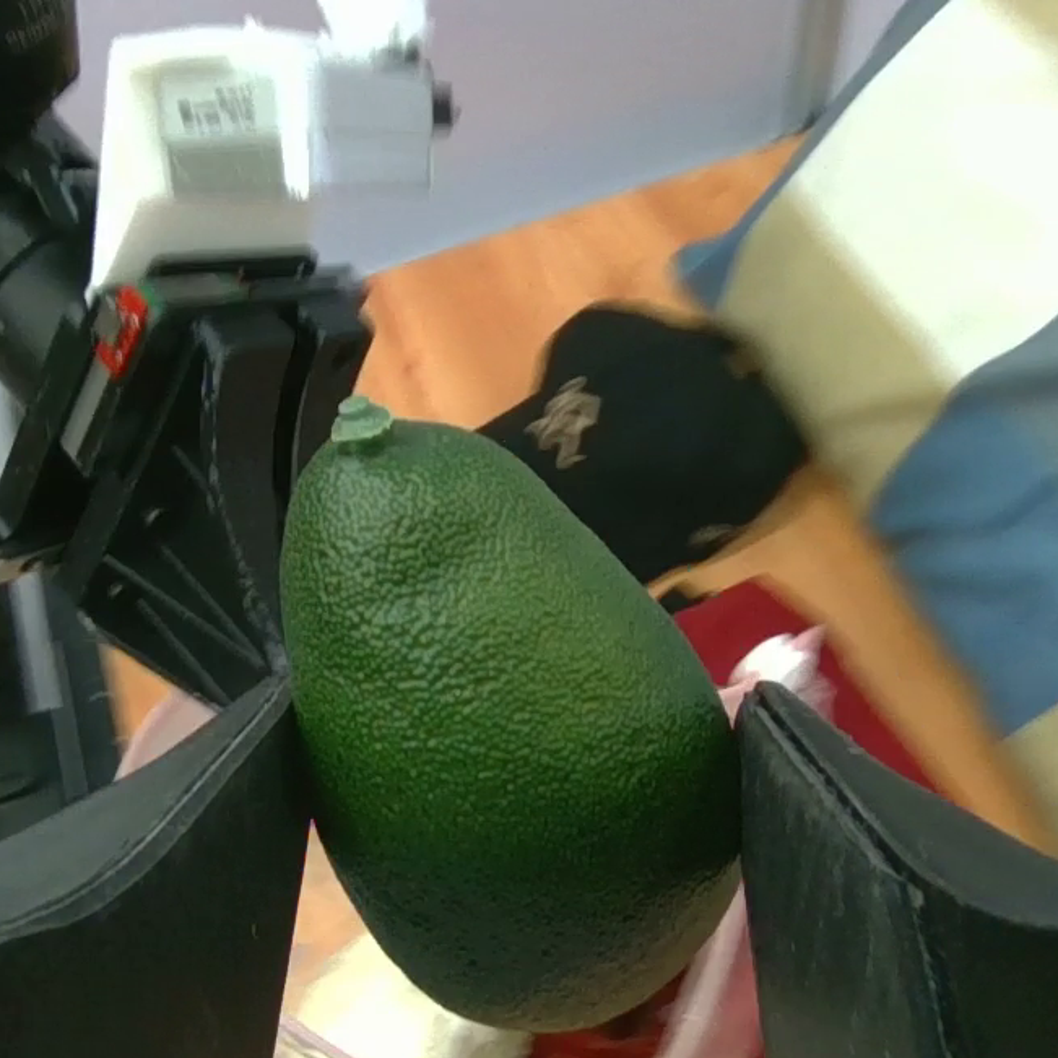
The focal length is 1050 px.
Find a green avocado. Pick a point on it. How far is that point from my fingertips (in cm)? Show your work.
Where the fingertips would meet: pixel (513, 702), depth ~ 14.9 cm
Green avocado: pixel (493, 659), depth ~ 11.9 cm
Forward = object depth - fingertip depth = 11.9 - 14.9 = -3.0 cm
Right of the fingertips ~ -0.2 cm
Down from the fingertips ~ -0.8 cm
Distance = sqrt(forward**2 + right**2 + down**2) = sqrt((-3.0)**2 + (-0.2)**2 + (-0.8)**2) = 3.1 cm
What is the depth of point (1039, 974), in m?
0.06
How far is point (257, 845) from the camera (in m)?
0.12
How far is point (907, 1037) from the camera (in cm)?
7.8
